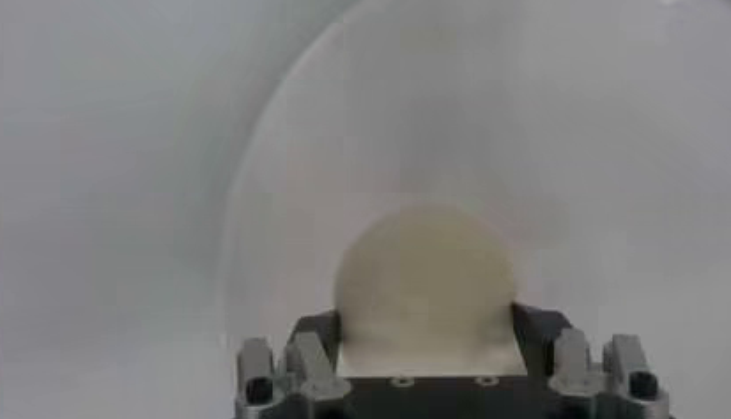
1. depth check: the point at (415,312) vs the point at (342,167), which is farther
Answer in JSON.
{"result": "point at (342,167)"}
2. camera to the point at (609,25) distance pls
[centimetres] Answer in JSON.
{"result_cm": 27.0}
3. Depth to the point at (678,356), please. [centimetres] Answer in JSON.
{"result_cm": 30.0}
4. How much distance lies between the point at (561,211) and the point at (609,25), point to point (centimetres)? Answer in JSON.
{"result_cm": 9.3}
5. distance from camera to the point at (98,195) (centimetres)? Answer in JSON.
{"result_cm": 26.7}
